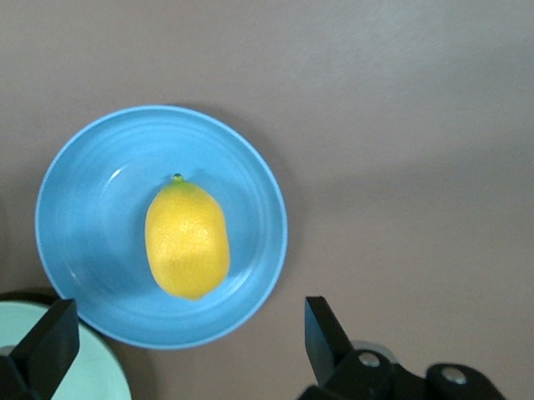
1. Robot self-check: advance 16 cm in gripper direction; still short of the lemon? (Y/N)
N
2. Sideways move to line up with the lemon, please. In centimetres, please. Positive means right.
-0.8
